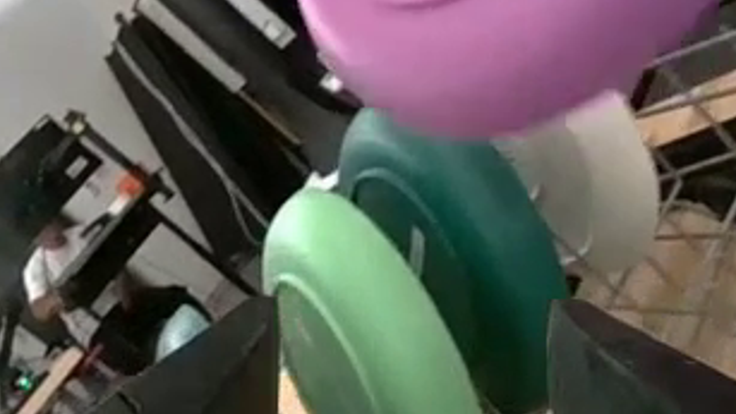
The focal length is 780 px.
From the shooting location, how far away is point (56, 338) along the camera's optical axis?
11.070ft

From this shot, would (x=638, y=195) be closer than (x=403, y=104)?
No

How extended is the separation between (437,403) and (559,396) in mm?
334

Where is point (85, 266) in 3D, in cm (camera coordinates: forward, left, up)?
(313.9, 116.6, -24.6)

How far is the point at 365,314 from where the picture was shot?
43.3 cm

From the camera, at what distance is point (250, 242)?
4.128m

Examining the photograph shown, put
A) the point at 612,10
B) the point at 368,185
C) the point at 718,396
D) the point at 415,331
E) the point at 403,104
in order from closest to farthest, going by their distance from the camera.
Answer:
1. the point at 718,396
2. the point at 612,10
3. the point at 403,104
4. the point at 415,331
5. the point at 368,185

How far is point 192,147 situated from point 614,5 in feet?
12.780

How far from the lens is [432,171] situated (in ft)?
1.554

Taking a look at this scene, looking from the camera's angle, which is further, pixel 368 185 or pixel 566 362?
pixel 368 185

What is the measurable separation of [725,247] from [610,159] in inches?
4.67

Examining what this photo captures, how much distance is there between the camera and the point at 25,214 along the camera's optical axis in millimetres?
3179

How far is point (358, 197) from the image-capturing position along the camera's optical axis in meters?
0.542

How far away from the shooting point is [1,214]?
10.476ft

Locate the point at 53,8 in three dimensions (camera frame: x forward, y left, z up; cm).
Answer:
(409.8, 170.0, 107.3)

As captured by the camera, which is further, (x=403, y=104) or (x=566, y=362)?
(x=403, y=104)

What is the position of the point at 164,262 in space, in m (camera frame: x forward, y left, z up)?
(4.014, 1.070, -0.288)

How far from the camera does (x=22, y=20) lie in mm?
4026

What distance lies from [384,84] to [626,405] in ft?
0.631

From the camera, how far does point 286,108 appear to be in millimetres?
2144

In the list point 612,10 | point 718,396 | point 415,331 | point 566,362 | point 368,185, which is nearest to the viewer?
point 718,396

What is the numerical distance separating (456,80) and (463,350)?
11.56 inches

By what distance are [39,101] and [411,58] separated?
4.231m
